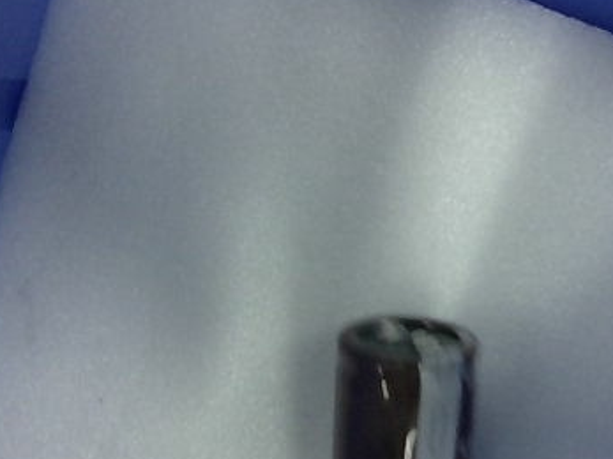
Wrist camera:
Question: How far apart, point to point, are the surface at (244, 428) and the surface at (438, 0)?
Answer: about 12.2 cm

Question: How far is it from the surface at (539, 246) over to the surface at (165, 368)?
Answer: about 10.3 cm

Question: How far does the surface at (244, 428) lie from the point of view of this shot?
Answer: about 22.1 cm

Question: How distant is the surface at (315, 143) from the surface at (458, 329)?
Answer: about 6.0 cm

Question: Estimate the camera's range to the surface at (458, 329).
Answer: about 20.7 cm

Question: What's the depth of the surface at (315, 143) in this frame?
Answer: about 20.7 cm

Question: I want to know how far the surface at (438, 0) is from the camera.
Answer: about 19.9 cm

